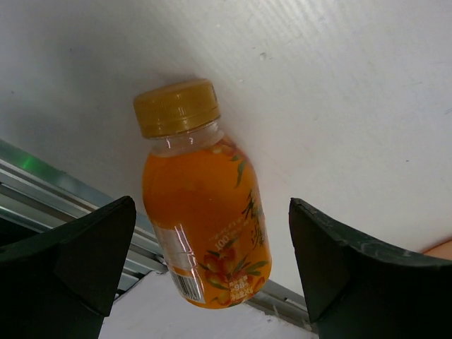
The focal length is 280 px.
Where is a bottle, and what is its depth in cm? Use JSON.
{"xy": [201, 198], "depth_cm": 12.9}
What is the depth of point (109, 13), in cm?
12.5
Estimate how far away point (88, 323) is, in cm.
9.9
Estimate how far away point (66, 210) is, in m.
0.199
